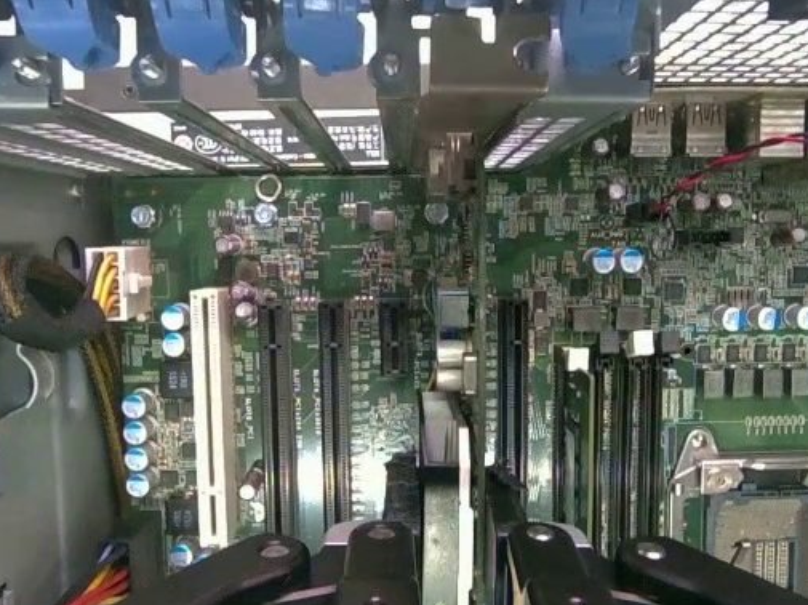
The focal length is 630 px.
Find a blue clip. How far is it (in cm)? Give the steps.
Location: (199, 15)
Edges: (157, 30), (239, 11)
Apparent size = √((239 − 157)² + (30 − 11)²) = 84 px
True size ≈ 1.2 cm
Depth = focal length × true size ÷ apparent size = 630 × 1.2 ÷ 84 = 9.0 cm
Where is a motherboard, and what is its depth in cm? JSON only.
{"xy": [677, 279], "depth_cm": 21.9}
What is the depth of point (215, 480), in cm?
21.0
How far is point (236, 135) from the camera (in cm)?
14.5
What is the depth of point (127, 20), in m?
0.101
